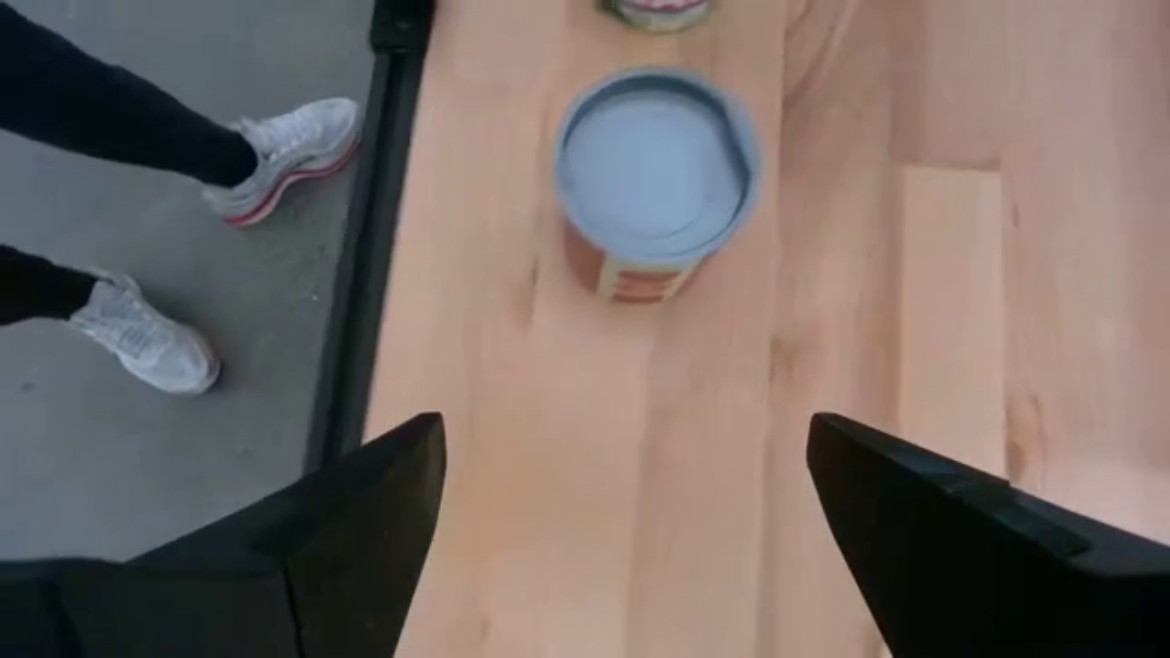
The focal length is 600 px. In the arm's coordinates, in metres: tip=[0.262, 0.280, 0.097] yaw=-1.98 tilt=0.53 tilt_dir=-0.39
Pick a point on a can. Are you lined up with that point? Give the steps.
Can: pixel (655, 137)
Spot straight below the gripper: (611, 436)
Gap right in the image: about 0.012 m
Gap up in the image: about 0.092 m
Image right, in the arm's axes = (cos(yaw), sin(yaw)) = (cos(-1.98), sin(-1.98)) = (-0.398, -0.917)
Image up, in the arm's axes = (-sin(yaw), cos(yaw)) = (0.917, -0.398)
Move = gap right * image right + gap up * image up = 0.012 * (-0.398, -0.917) + 0.092 * (0.917, -0.398) = (0.080, -0.048) m
Goal = tip + move = (0.262, 0.280) + (0.080, -0.048) = (0.342, 0.232) m
Distance to move = sqrt(0.080^2 + (-0.048)^2) = 0.093 m
Lined up (within 0.02 m)? 0.093 >= 0.02, so no
